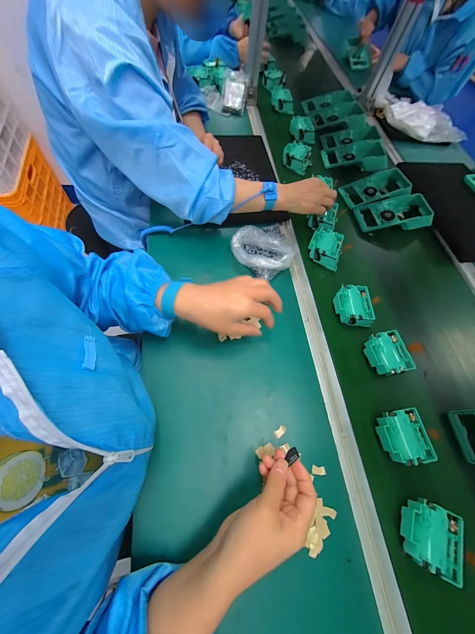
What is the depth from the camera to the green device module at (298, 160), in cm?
67.4
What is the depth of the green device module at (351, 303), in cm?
46.9
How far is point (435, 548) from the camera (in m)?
0.29
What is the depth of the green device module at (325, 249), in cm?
53.0
